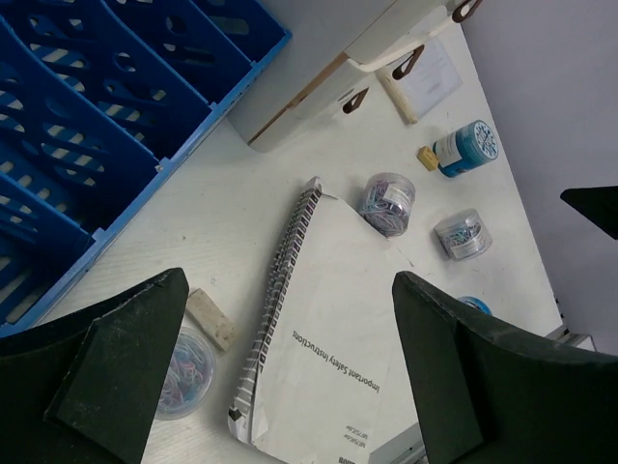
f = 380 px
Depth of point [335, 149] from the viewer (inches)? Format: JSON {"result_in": 18.3}
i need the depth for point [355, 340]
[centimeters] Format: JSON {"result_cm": 39.4}
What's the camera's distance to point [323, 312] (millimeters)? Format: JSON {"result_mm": 372}
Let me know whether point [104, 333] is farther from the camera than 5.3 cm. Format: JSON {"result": true}
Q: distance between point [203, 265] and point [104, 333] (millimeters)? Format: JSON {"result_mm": 243}
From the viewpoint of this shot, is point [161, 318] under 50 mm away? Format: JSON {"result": false}
